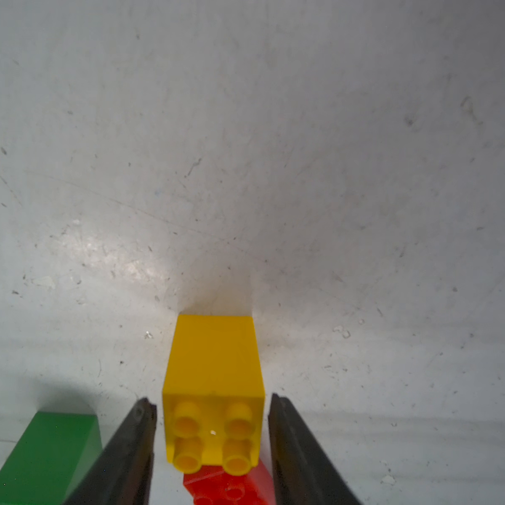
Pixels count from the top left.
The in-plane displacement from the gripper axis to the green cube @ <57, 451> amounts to 7 cm to the left and 5 cm down.
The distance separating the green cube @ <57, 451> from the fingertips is 9 cm.
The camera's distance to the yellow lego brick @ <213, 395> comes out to 9 cm.
